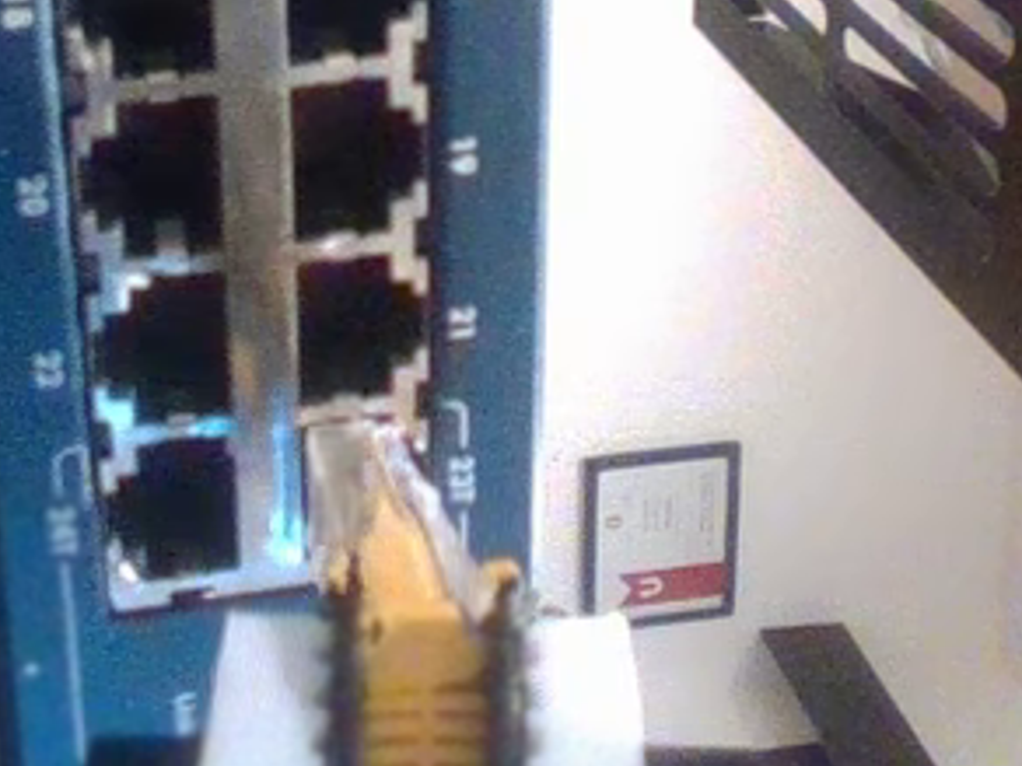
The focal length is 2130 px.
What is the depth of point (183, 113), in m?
0.15
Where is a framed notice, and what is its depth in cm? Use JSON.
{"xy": [659, 529], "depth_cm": 395.5}
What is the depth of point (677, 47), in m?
3.22
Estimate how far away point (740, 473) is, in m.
3.79
